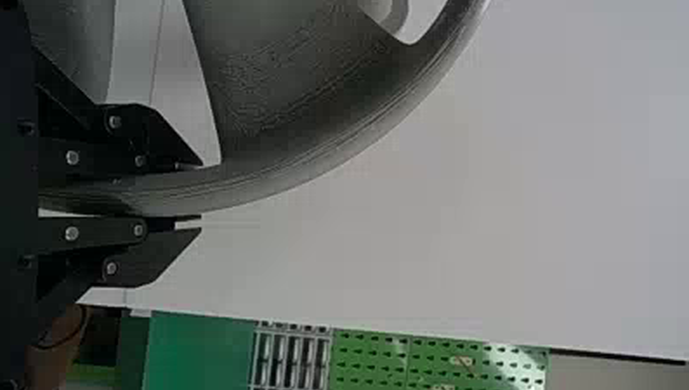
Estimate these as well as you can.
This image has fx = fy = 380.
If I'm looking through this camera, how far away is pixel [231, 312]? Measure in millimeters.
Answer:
About 370 mm
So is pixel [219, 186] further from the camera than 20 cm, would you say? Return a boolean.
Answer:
False
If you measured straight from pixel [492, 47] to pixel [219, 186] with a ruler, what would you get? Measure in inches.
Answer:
About 14.2 in
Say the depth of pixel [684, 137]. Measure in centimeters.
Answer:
About 39.1 cm
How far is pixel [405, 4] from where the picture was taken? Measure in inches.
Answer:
About 12.2 in
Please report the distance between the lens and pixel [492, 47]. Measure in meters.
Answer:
About 0.384 m
